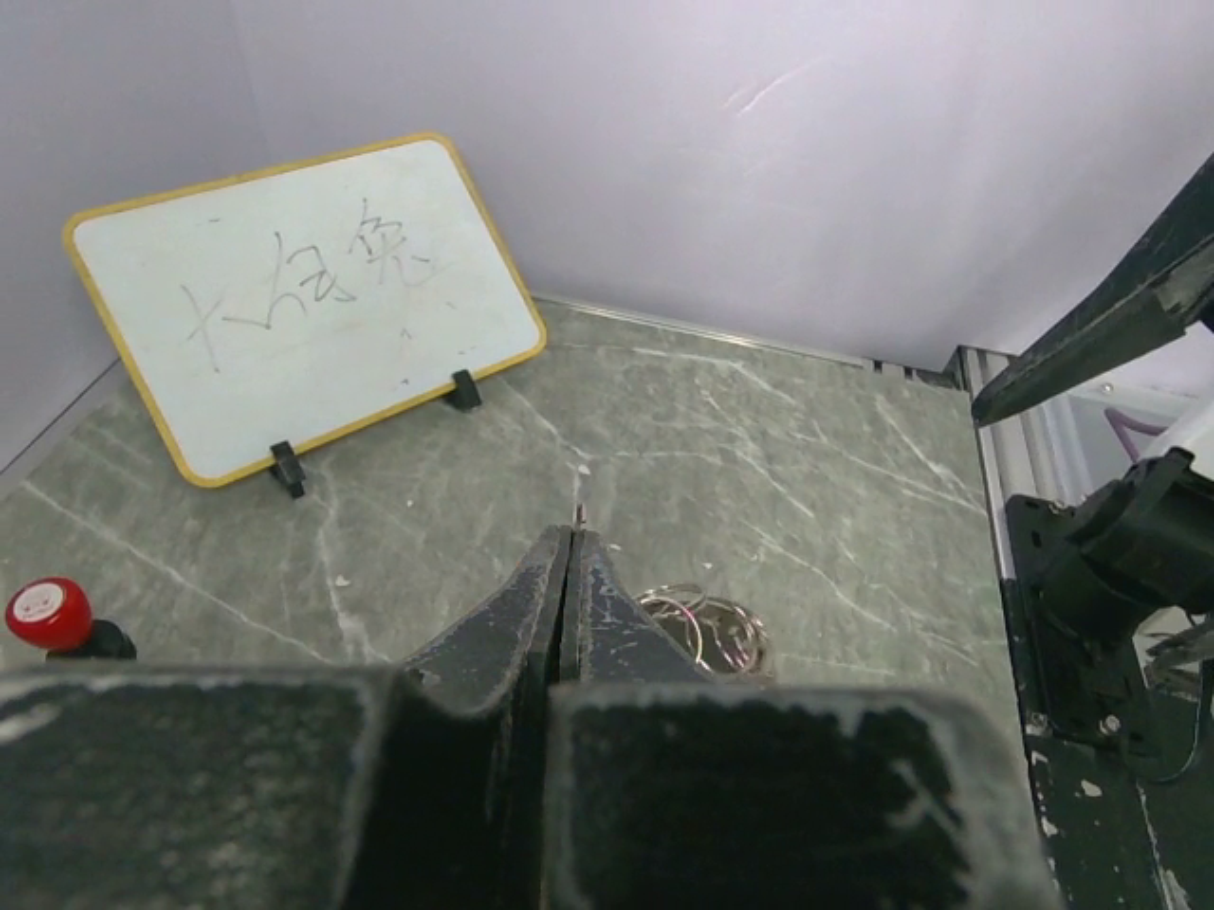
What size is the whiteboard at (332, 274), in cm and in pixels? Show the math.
Real size ≈ 30.0 cm
Opposite edges: (123, 361), (486, 211)
Size in pixels = √((486 − 123)² + (361 − 211)²) = 393 px
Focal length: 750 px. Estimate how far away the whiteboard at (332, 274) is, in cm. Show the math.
Distance = focal length × real size ÷ size in pixels = 750 × 30.0 ÷ 393 = 57.3 cm
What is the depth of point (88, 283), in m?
0.500
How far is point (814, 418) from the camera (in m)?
0.644
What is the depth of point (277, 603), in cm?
48.3
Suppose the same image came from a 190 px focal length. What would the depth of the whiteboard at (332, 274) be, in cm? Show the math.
Distance = focal length × real size ÷ size in pixels = 190 × 30.0 ÷ 393 = 14.5 cm
